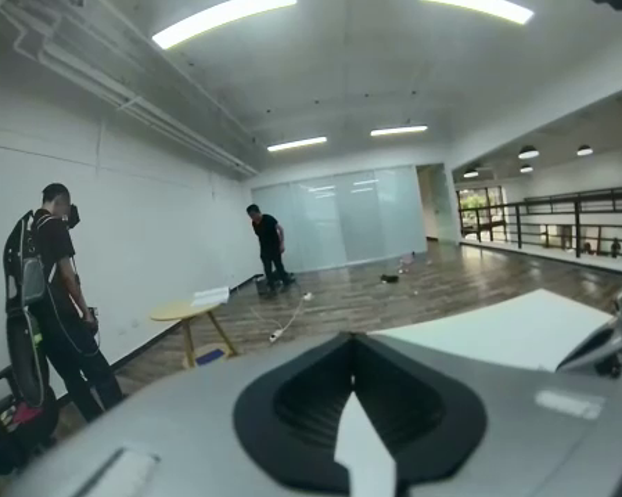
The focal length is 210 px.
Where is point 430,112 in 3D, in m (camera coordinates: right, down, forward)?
(2.719, -3.251, 3.889)

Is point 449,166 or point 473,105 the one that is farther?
point 449,166

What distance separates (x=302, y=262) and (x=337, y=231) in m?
1.106

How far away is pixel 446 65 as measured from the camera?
7.741 feet

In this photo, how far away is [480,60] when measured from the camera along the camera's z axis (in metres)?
2.024

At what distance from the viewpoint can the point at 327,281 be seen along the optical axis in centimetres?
395.7

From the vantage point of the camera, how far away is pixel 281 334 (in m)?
2.229

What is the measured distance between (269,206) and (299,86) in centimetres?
274.9

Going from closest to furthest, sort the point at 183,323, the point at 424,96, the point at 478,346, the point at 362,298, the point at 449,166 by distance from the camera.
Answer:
1. the point at 478,346
2. the point at 183,323
3. the point at 362,298
4. the point at 424,96
5. the point at 449,166

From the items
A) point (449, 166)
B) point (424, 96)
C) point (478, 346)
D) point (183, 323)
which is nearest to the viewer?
point (478, 346)

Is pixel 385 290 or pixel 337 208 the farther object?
pixel 337 208

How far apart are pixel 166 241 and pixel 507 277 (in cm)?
460.7

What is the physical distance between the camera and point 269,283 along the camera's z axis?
3.897 meters

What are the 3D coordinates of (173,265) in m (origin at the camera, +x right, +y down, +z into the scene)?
(-1.933, 0.245, 2.795)

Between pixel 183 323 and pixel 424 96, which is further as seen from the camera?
pixel 424 96

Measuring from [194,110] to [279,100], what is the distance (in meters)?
1.492

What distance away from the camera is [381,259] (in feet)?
15.881

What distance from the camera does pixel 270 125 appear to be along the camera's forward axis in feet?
13.074

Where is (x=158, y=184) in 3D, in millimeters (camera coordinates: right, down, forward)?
(-2122, -835, 2596)

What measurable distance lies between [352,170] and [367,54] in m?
2.616

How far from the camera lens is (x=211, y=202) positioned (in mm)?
3803

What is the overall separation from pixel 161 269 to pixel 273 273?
6.374 ft

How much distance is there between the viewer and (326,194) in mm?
4868
